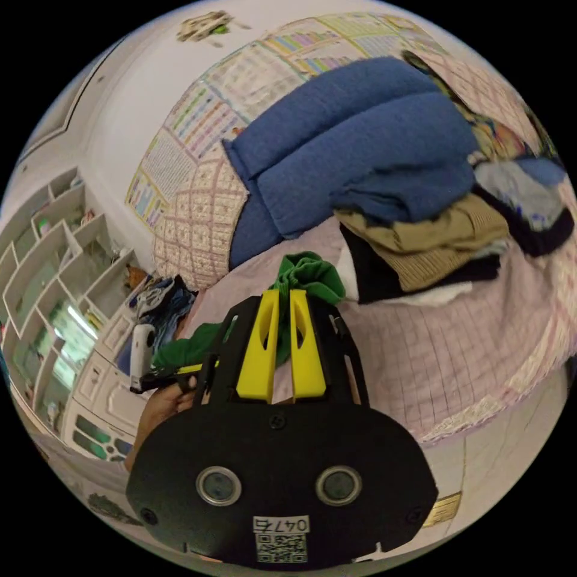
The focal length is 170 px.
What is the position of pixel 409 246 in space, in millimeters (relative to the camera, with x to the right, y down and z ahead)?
(188, -74, 220)

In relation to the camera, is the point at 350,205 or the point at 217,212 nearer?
the point at 350,205

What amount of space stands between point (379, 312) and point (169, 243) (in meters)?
1.528

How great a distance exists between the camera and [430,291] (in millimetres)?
256

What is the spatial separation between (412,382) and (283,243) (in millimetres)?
881

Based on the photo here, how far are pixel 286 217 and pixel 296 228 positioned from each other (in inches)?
2.96

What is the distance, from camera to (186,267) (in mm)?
1175

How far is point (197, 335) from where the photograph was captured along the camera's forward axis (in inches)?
29.20

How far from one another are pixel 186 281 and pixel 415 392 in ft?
4.995

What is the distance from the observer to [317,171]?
64.5 cm

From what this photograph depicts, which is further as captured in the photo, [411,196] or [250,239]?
[250,239]

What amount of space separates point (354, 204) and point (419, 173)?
0.232m

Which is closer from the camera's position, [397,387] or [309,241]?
[397,387]

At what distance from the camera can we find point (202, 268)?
1.120m

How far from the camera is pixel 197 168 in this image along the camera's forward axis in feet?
2.700

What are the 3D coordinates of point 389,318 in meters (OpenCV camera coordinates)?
(0.197, 0.050, 0.297)

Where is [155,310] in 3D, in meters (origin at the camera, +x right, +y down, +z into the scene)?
(-0.979, 0.126, 0.986)

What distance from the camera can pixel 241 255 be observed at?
1029 millimetres

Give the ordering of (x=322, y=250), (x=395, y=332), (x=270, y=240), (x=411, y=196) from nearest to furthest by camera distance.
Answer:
(x=411, y=196)
(x=395, y=332)
(x=322, y=250)
(x=270, y=240)

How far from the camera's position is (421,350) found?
0.226m

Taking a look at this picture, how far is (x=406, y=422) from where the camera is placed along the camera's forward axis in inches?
6.93

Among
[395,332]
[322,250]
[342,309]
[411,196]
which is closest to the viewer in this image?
[411,196]

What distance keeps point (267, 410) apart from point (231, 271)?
116.4 centimetres
